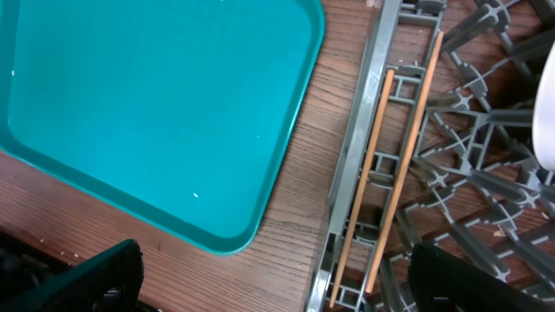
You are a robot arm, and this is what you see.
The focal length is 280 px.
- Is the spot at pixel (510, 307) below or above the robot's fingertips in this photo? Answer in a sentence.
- In the photo, the spot at pixel (510, 307) is below the robot's fingertips.
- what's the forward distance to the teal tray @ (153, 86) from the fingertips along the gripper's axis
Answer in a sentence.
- Counting only the direction the gripper points, the teal tray @ (153, 86) is ahead of the jaw tips by 26.5 centimetres.
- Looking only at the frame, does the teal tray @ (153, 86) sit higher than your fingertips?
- Yes.
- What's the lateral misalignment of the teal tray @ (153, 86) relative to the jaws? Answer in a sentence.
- Measured left/right from the fingertips, the teal tray @ (153, 86) sits 14.7 centimetres to the left.
